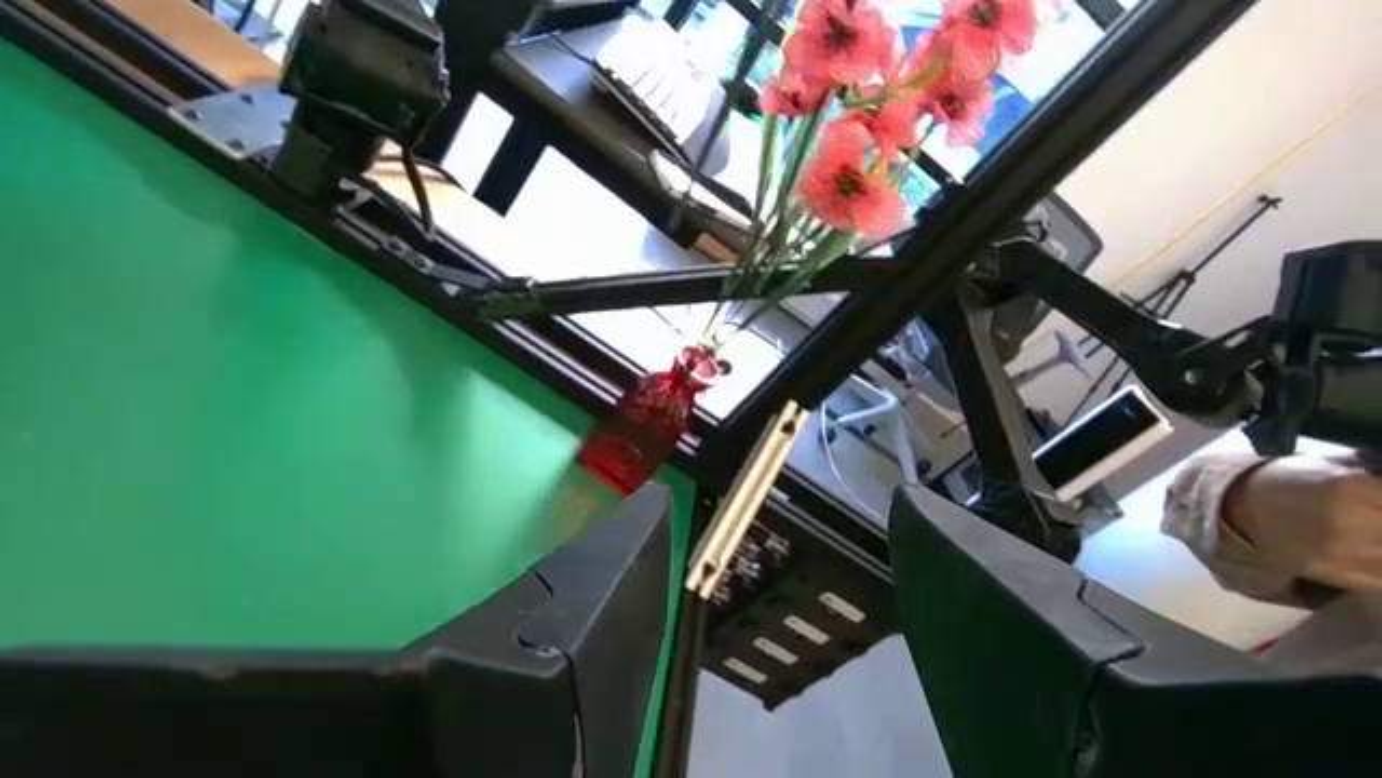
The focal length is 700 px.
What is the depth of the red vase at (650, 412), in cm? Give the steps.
Physical span ≈ 5.3 cm
Edges: (627, 391), (679, 439)
Span in pixels = √((679 - 627)² + (439 - 391)²) = 71 px
Distance from the camera = focal length × physical span / span in pixels = 700 × 5.3 / 71 = 52.3 cm
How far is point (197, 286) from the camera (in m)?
0.40
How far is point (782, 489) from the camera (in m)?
0.63
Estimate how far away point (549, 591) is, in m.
0.07
